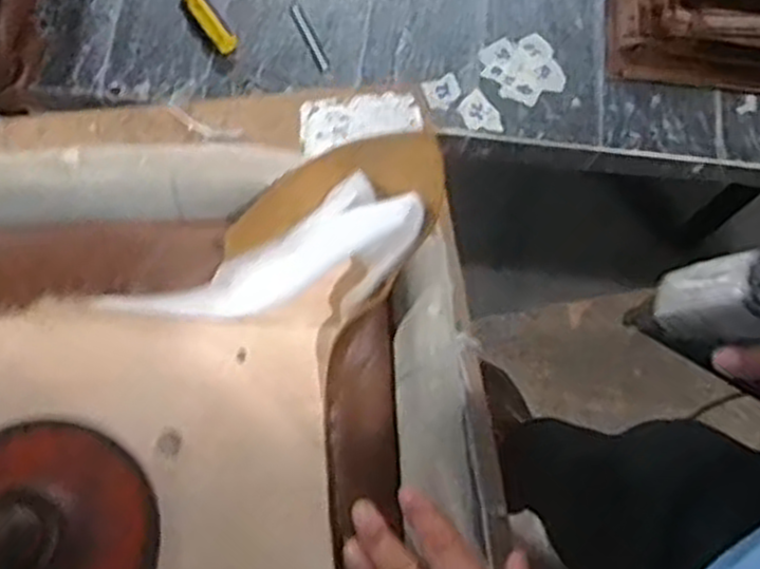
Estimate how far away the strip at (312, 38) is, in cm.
107.7
